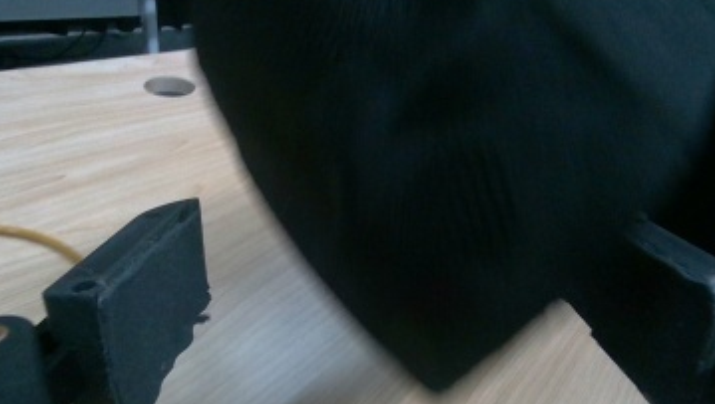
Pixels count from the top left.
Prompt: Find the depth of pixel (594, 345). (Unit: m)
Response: Somewhere near 0.283 m.

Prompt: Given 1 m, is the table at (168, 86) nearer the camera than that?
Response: Yes.

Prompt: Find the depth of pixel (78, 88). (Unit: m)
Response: Approximately 0.406 m.

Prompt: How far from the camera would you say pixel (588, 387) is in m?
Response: Close to 0.256 m.

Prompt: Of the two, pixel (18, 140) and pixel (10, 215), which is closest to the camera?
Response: Pretty sure it's pixel (10, 215).

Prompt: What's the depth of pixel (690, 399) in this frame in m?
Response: Pixel (690, 399) sits about 0.067 m away.

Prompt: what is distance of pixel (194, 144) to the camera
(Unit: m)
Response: The depth is 0.372 m.

